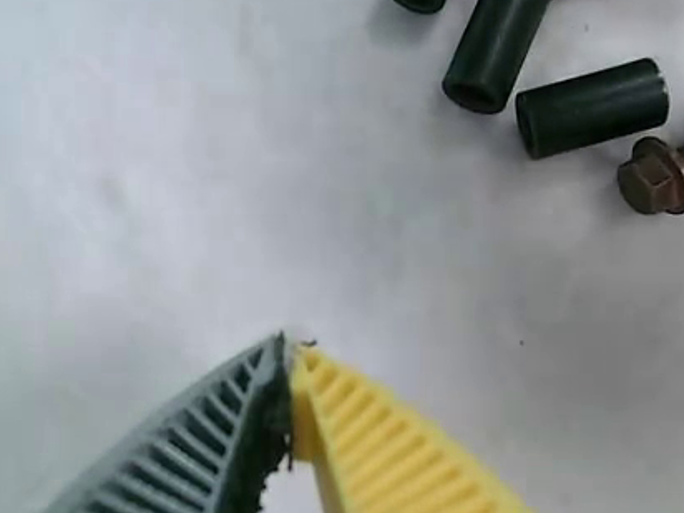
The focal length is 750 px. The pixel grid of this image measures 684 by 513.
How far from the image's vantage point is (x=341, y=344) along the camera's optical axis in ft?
0.589

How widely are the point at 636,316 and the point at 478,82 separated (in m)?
0.065

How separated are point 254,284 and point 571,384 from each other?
7.7 cm

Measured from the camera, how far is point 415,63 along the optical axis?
0.192m

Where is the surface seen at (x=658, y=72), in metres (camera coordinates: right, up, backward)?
(0.072, 0.042, -0.172)

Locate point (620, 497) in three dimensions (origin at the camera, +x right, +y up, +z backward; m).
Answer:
(0.060, -0.052, -0.168)

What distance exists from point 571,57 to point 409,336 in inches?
3.19

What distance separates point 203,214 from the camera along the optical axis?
0.620ft

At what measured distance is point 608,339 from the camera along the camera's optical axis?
0.175m

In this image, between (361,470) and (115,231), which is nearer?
(361,470)

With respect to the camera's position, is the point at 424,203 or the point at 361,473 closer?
the point at 361,473

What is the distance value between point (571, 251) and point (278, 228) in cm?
7.1

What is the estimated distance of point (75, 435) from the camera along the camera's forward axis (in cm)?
18.1

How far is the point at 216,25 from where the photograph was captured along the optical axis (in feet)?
0.652

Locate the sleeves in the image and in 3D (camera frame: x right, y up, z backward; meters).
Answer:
[493,40], at (0.036, 0.051, -0.178)

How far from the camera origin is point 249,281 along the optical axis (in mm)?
185

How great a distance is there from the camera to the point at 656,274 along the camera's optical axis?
177mm

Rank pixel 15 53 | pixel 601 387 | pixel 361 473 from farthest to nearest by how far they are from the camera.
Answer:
pixel 15 53
pixel 601 387
pixel 361 473
